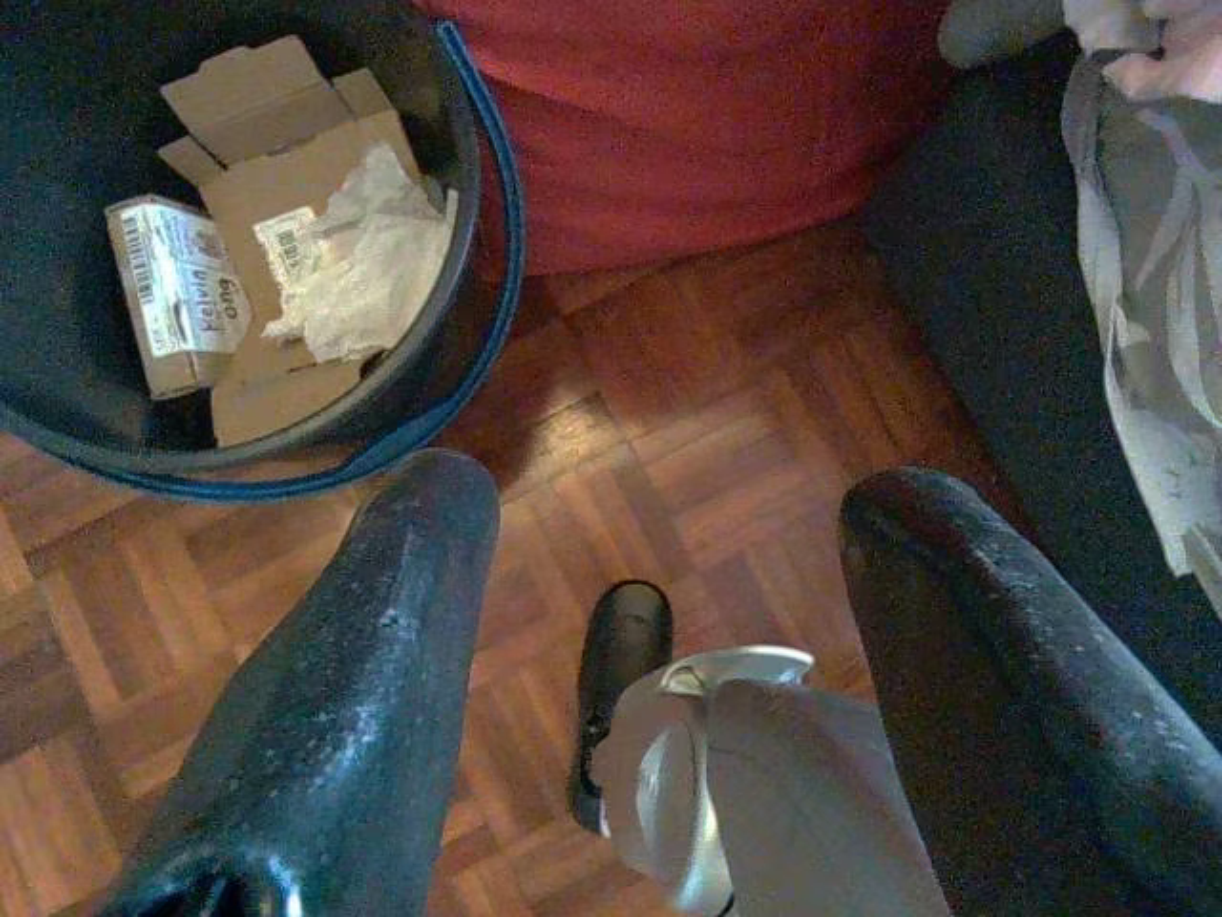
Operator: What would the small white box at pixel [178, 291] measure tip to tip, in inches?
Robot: 4.9 inches
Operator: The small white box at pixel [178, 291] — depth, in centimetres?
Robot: 49.7 centimetres
